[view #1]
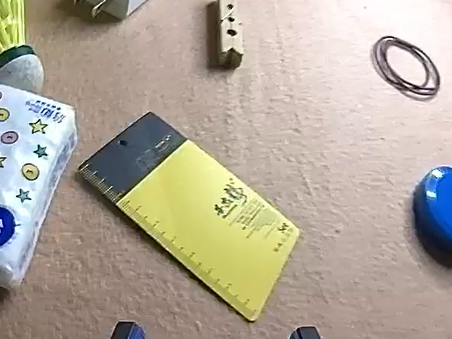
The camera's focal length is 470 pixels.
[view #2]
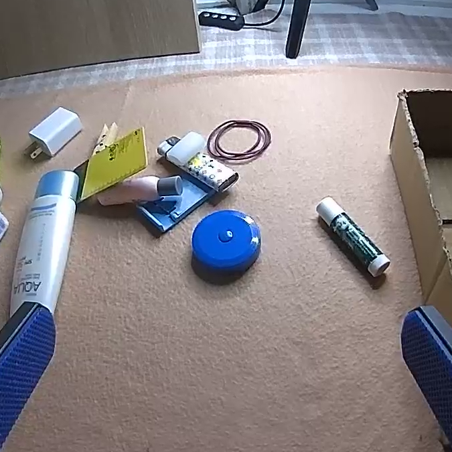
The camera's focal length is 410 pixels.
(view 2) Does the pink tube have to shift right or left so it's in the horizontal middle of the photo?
right
